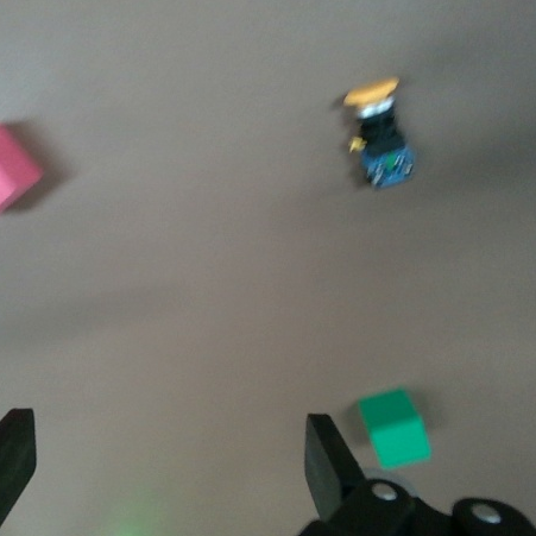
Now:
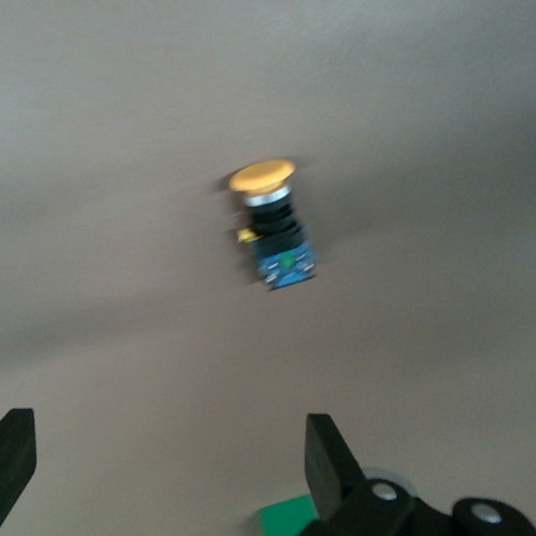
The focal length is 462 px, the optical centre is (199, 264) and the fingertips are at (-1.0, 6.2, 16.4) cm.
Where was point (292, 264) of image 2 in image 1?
[394, 167]
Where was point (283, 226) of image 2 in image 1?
[387, 134]
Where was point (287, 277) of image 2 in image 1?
[389, 178]
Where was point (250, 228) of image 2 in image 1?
[359, 137]
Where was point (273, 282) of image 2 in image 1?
[378, 183]
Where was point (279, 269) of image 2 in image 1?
[382, 172]
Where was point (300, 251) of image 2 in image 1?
[402, 153]
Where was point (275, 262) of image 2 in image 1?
[379, 165]
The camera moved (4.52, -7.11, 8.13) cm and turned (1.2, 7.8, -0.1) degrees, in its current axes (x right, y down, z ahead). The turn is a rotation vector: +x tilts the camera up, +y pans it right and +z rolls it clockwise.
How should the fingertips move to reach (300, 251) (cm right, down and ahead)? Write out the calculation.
In image 1: (402, 153)
Lens distortion: small
Corrected for the turn = (402, 153) rotated by (-1.2, -7.8, 0.1) degrees = (330, 169)
Disparity in y = 169 − 251 = -82 px
Pixels from centre = 169 − 264 = -95 px
Depth = (focal length × move down − pixels from centre × move ahead) / disparity = (462 × (-7.11) − (-95) × 8.13) / (-82) = (-3284.82 − (-772.35)) / (-82) = -2512.47 / (-82) = 30.6 cm
Right of the camera = (x − centre x) × depth / focal length = (300 − 199) × 30.6 / 462 = 6.7 cm
Down from the camera = (y − centre y) × depth / focal length = (251 − 264) × 30.6 / 462 = -0.9 cm
Offset = (right, down, depth) − fingertips = (6.7, -0.9, 30.6) − (-1.0, 6.2, 16.4) = (7.7, -7.1, 14.2) cm
If I closed now, would that point be between the fingertips? no
